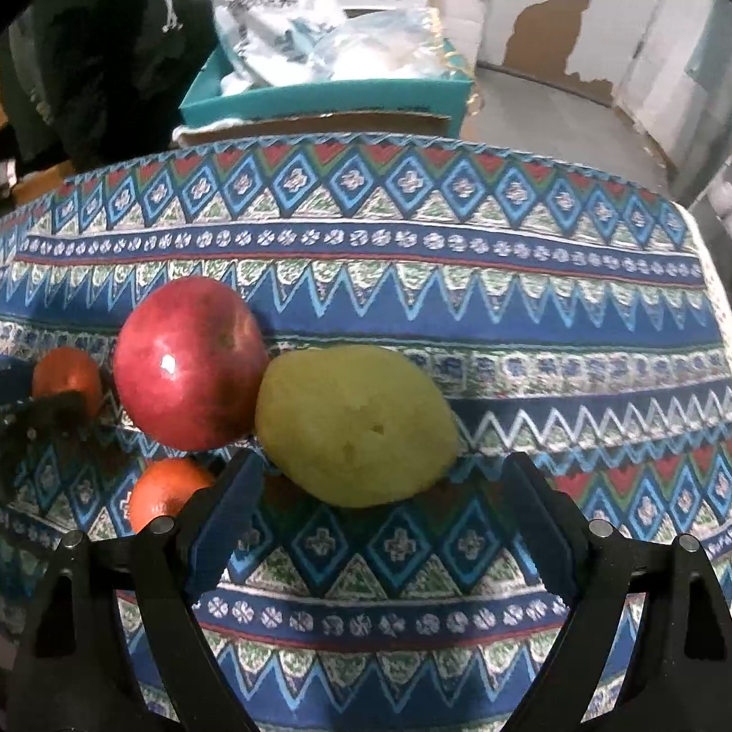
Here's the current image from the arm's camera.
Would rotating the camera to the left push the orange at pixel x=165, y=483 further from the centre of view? no
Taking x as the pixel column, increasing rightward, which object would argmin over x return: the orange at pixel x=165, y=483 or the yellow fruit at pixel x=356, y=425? the orange
